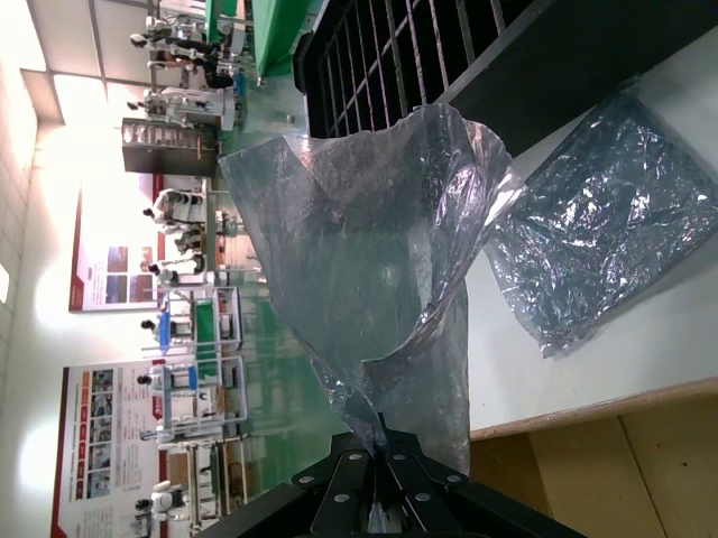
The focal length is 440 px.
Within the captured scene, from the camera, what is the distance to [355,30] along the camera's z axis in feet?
2.104

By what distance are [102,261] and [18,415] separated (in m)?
2.246

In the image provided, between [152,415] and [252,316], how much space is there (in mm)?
2144

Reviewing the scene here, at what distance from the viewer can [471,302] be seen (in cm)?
58.3

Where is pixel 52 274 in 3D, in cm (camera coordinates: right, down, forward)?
(-432.6, 10.2, 620.5)

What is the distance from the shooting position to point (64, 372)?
19.287 feet

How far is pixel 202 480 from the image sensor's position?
5.568m

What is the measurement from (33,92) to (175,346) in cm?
421.1

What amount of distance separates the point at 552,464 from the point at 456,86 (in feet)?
1.295

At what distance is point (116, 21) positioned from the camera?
18.419 ft

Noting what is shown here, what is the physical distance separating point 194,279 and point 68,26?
3.578 m

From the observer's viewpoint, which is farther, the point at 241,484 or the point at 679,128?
the point at 241,484

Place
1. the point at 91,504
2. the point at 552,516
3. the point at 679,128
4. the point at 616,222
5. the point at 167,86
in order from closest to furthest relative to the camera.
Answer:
the point at 679,128, the point at 616,222, the point at 552,516, the point at 91,504, the point at 167,86

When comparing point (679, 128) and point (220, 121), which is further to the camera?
point (220, 121)

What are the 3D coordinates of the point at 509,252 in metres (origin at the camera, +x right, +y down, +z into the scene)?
(0.173, -0.016, 0.495)

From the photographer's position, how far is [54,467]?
551.0 cm

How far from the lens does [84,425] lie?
574.7 centimetres

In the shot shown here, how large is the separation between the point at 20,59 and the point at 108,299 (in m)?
3.394

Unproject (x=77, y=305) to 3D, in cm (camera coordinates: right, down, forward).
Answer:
(-394.6, 54.8, 619.3)

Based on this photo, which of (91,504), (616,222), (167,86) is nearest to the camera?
(616,222)

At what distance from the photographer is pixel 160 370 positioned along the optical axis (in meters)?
5.888

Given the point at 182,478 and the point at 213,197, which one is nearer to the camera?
the point at 213,197

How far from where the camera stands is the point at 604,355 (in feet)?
1.339
